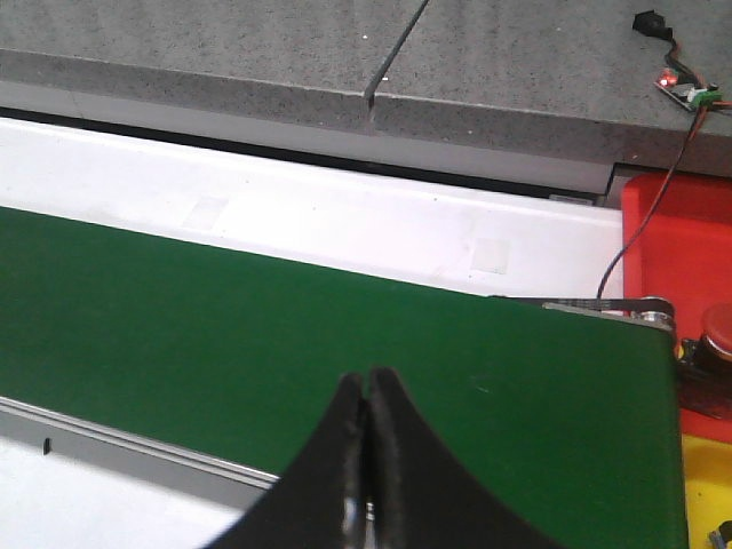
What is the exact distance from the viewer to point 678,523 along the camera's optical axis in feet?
0.88

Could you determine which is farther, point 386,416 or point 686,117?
point 686,117

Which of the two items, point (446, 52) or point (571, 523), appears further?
point (446, 52)

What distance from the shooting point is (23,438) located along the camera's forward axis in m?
0.40

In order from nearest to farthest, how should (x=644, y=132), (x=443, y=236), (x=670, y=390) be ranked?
1. (x=670, y=390)
2. (x=644, y=132)
3. (x=443, y=236)

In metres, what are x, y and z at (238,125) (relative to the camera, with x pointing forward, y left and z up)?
(0.602, 0.132, 0.145)

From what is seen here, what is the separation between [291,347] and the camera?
1.153ft

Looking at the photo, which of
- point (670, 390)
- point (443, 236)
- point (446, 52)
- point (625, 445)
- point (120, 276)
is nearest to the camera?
point (625, 445)

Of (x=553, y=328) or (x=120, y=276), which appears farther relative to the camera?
(x=120, y=276)

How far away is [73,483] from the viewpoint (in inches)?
14.64

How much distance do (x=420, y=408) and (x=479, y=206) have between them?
270 millimetres

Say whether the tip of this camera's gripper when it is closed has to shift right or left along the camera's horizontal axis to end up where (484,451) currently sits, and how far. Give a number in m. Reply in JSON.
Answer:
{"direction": "right", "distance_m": 0.061}

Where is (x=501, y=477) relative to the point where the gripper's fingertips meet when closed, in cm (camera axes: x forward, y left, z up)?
(17.1, -6.8, -7.8)

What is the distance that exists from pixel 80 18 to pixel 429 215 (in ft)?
1.54

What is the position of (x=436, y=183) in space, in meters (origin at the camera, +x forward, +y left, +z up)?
(0.575, -0.075, 0.079)

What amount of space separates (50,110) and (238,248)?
0.35m

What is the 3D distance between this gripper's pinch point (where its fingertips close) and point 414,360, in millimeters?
226

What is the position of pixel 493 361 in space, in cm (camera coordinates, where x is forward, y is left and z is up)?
(33.5, -7.8, -6.0)

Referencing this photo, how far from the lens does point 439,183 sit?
0.58 m

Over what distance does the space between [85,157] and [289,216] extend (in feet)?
0.86

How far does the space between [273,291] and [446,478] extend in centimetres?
31.8

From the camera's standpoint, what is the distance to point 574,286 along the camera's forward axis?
1.517 ft

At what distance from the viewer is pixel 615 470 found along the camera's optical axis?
0.29 meters

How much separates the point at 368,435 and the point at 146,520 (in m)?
0.33

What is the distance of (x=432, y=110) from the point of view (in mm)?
499

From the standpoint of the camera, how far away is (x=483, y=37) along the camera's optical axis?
0.57 m

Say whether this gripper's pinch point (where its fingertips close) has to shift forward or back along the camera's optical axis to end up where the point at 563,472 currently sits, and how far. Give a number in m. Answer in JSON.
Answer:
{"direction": "forward", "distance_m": 0.171}
